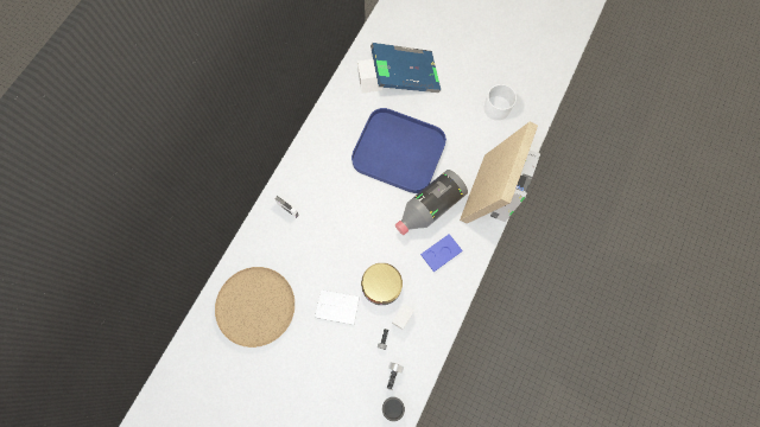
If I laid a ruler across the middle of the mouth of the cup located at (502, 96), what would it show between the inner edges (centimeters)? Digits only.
6.1

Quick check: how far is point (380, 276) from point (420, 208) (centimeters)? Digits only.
16.3

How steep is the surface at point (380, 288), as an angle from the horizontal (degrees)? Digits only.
0

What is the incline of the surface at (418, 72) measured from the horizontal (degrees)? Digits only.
25

